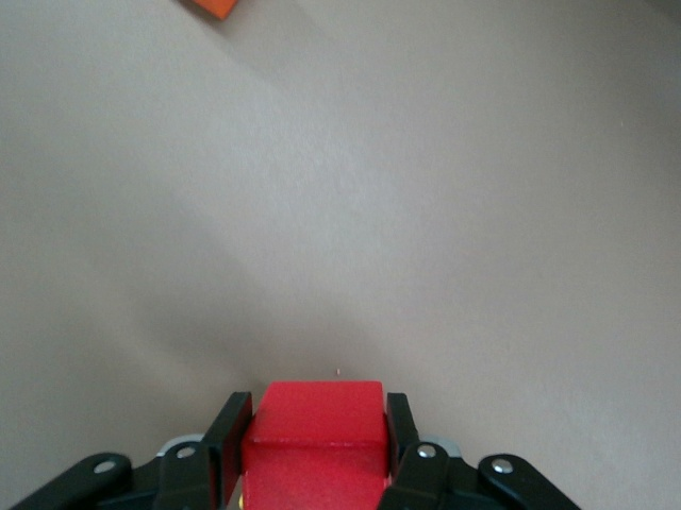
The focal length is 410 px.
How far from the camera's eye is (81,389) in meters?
0.263

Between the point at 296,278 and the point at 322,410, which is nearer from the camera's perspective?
the point at 322,410

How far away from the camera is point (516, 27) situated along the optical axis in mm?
275

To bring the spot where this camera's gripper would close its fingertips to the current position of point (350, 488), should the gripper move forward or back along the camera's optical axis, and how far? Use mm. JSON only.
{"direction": "back", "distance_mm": 30}

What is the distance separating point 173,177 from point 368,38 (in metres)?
0.158

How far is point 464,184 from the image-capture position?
0.273 metres

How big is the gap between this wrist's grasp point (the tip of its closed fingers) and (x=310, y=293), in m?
0.112

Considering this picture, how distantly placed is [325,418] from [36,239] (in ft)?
0.766

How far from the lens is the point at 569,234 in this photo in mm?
275

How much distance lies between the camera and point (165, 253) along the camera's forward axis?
0.872 ft

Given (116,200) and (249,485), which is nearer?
(249,485)

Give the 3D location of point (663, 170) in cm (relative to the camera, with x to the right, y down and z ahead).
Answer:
(21.7, -6.0, 27.7)

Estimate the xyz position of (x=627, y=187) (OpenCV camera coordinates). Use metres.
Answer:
(0.191, -0.049, 0.276)

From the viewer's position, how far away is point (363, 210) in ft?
0.887

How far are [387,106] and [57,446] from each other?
307 millimetres

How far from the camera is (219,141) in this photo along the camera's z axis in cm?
26.8

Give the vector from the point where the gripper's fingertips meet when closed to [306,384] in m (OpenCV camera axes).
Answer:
(-0.005, -0.009, 0.012)

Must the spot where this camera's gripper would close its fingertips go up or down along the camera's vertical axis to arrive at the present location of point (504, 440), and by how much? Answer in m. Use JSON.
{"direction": "down", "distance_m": 0.058}

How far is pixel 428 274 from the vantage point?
0.271m

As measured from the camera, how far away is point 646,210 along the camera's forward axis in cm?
27.6

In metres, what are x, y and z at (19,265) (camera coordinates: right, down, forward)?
(-0.208, 0.004, 0.262)

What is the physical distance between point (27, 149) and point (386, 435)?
28.4 centimetres

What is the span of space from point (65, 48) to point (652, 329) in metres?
0.431

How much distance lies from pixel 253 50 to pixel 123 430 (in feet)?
0.858
